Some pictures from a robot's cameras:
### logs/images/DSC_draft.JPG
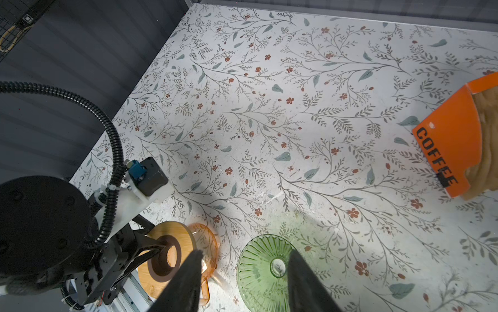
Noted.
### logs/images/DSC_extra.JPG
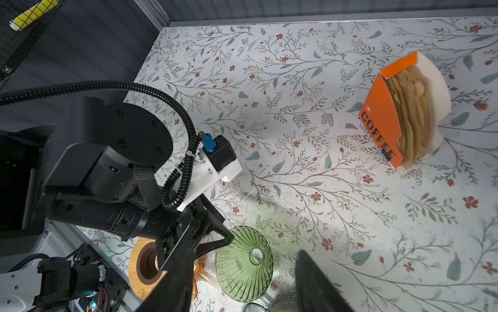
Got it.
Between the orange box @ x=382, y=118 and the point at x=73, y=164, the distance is 369 mm.
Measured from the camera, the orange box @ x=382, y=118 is 292 mm away.
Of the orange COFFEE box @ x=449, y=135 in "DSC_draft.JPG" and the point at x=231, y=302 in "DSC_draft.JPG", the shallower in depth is the orange COFFEE box @ x=449, y=135 in "DSC_draft.JPG".
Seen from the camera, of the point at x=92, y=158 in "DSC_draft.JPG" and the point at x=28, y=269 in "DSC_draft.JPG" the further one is the point at x=92, y=158 in "DSC_draft.JPG".
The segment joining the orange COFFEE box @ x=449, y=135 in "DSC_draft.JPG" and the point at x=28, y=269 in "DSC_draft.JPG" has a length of 441 mm.
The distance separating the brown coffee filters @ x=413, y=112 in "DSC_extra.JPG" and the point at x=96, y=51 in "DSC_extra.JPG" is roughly 832 mm.
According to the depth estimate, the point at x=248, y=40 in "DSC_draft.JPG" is 522 mm from the camera.
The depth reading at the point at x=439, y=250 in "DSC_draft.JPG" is 272 mm.
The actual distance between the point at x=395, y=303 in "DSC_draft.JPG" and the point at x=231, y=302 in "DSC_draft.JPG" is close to 248 mm.
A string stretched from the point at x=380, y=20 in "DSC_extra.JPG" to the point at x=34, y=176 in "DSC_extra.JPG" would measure 615 mm.
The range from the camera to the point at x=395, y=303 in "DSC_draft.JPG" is 268 mm.
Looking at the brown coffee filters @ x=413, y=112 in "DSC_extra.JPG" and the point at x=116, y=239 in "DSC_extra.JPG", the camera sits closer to the brown coffee filters @ x=413, y=112 in "DSC_extra.JPG".
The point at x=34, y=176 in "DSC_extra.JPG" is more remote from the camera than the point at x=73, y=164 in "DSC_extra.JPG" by 30 mm.
